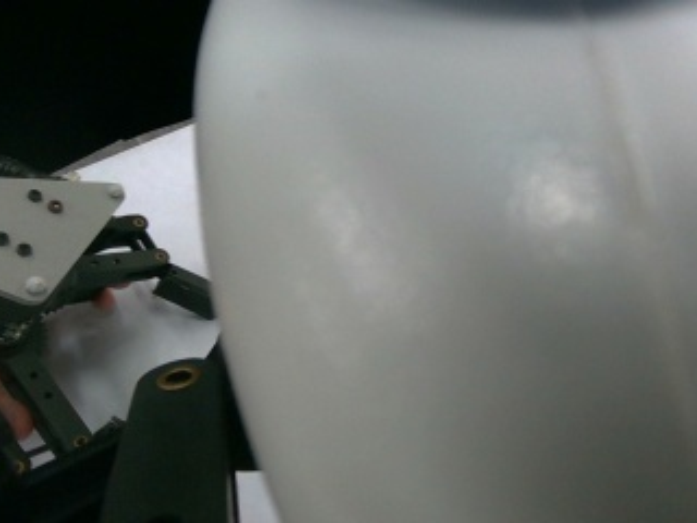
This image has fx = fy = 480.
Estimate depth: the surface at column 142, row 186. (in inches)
14.8 inches
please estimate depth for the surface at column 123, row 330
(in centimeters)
29.6 centimeters
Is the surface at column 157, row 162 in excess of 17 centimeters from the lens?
Yes
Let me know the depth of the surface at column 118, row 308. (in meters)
0.307 meters
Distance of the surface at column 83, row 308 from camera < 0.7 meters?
Yes
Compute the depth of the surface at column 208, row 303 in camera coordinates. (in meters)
0.279 meters
